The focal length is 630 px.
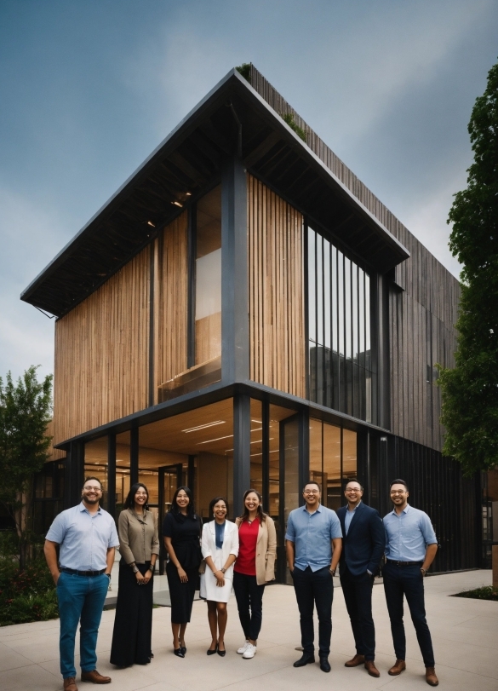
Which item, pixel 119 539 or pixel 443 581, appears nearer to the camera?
pixel 119 539

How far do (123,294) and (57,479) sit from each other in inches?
473

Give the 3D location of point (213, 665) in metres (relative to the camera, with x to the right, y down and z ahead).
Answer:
(-0.38, 3.38, 6.60)

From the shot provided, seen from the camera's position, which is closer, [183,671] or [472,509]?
[183,671]

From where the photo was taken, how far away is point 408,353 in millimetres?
20723

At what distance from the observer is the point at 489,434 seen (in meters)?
13.1

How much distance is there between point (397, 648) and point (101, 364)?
14088 mm

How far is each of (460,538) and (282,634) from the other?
52.7ft

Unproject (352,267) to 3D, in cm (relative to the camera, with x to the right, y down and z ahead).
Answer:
(298, -226, 1811)

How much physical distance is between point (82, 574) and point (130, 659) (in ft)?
4.06

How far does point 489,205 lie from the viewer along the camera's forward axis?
503 inches

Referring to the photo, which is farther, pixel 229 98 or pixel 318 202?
pixel 318 202

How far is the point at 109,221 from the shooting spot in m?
16.5

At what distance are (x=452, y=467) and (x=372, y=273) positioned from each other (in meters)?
8.49

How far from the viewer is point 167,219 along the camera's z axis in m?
15.9

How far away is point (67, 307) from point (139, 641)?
1693cm

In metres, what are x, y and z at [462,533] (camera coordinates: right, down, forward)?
(7.77, 6.84, 22.74)

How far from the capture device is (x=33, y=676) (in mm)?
6290

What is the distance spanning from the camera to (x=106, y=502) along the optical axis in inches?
760

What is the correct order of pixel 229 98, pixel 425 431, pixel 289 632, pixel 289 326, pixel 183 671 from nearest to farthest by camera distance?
pixel 183 671, pixel 289 632, pixel 229 98, pixel 289 326, pixel 425 431

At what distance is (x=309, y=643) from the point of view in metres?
6.64

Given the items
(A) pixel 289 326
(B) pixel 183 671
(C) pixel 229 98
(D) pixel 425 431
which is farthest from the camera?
(D) pixel 425 431

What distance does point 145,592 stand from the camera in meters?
6.70
